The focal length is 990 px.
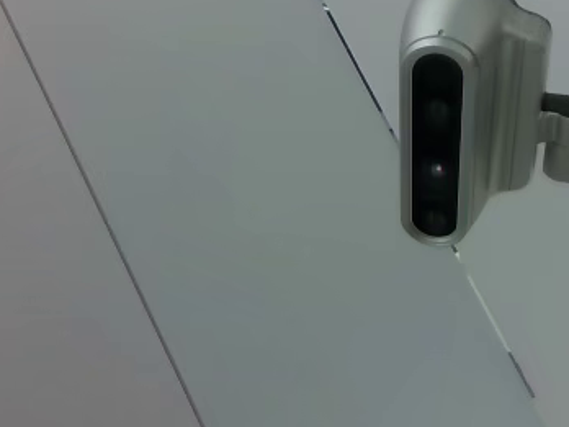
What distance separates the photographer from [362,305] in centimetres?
76.8

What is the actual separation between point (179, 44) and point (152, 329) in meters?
0.237

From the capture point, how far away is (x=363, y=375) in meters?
0.730

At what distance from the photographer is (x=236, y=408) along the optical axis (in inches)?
24.27

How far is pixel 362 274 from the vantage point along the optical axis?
78.7cm

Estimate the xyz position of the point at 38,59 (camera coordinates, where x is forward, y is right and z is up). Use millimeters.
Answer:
(616, -153, 96)

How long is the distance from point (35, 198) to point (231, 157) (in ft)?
0.613

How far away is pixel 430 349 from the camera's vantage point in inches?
32.12

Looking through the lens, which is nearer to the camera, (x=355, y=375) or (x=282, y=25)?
(x=355, y=375)

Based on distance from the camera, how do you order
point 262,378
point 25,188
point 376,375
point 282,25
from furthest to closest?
point 282,25 > point 376,375 > point 262,378 > point 25,188

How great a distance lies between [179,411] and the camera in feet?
1.915

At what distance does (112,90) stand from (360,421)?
0.286 metres

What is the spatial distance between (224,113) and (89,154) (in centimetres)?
15.1

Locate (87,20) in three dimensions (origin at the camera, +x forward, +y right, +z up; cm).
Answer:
(66.5, -13.2, 13.0)

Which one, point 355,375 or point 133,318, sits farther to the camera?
point 355,375

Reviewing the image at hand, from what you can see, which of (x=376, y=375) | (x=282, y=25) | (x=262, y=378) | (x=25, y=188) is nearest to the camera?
(x=25, y=188)

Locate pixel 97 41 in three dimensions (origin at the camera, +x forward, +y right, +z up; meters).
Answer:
(0.663, -0.125, 0.115)

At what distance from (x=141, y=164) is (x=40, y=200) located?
9.2 cm

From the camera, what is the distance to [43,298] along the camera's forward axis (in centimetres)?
54.5

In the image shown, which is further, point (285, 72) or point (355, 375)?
point (285, 72)

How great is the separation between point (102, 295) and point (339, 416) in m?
0.204

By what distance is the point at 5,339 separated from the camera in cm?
51.7

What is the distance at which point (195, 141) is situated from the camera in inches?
27.45
